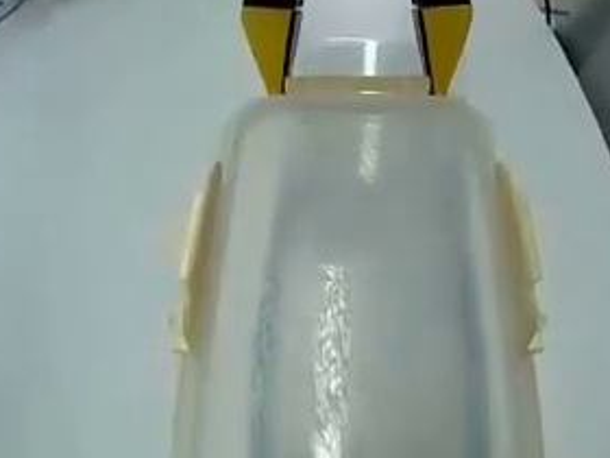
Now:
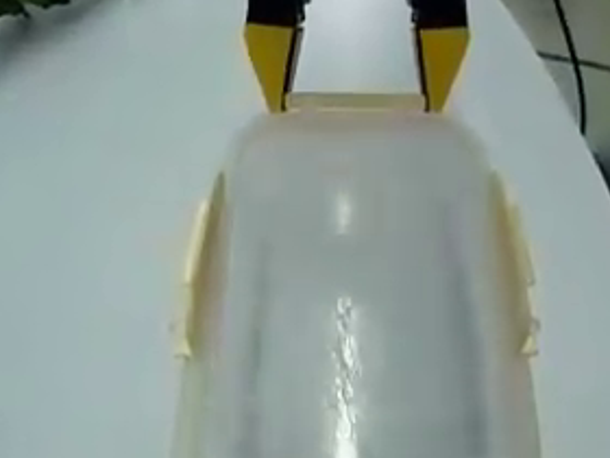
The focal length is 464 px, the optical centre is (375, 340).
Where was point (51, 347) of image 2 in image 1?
[133, 139]
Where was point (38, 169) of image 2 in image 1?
[118, 48]
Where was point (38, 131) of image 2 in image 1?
[114, 28]
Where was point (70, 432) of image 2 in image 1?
[144, 183]
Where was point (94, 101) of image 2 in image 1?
[163, 6]
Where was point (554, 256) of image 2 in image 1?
[511, 82]
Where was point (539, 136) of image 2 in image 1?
[507, 20]
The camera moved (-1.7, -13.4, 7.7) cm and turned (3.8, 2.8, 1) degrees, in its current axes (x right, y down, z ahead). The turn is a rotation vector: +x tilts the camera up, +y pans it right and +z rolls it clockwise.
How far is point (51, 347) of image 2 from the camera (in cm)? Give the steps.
In image 1: (133, 139)
Lens distortion: too large to triangulate
Depth by eye ≈ 21.5 cm
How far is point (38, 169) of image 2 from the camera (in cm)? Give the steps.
In image 1: (118, 48)
Lens distortion: too large to triangulate
Depth by eye ≈ 27.5 cm
